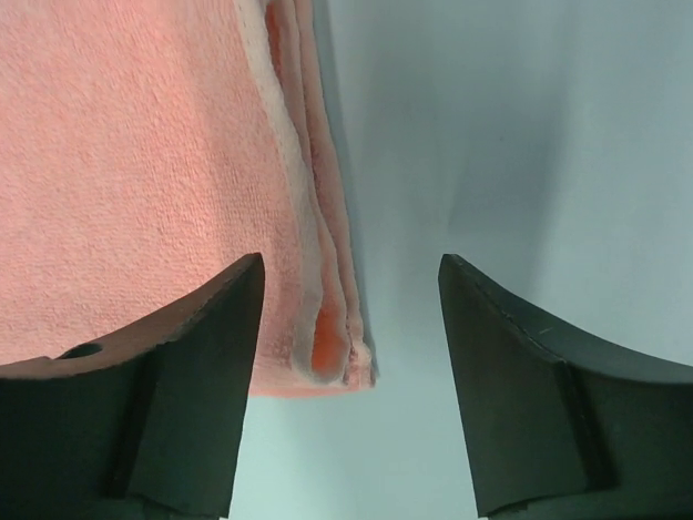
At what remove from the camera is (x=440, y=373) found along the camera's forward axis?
0.512ft

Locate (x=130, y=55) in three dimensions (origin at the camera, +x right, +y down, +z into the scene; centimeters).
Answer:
(-7.7, -7.3, 15.5)

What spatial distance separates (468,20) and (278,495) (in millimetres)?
200

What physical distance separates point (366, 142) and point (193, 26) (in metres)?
0.069

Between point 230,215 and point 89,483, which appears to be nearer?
point 89,483

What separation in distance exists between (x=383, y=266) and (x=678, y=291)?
0.091 metres

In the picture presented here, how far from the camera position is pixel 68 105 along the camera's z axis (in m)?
0.168

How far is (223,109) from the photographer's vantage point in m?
0.147

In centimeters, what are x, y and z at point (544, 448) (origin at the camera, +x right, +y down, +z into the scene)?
(3.3, 3.1, 7.1)

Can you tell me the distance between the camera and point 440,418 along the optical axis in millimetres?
160

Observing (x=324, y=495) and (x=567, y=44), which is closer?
(x=567, y=44)

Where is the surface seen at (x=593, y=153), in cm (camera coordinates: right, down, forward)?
(7.3, -3.1, 12.7)

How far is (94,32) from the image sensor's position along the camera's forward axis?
15.7 centimetres

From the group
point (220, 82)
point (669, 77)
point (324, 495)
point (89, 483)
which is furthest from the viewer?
point (324, 495)

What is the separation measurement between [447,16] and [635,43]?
2.07 inches

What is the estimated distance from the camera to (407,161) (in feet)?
0.468

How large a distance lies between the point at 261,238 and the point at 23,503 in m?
0.113

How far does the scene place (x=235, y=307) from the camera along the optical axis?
0.355ft

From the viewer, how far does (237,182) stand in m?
0.152

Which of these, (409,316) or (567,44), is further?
(409,316)

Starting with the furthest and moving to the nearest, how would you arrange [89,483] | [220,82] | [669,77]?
1. [220,82]
2. [669,77]
3. [89,483]

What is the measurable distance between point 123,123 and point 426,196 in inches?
4.56

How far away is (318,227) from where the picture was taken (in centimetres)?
14.9
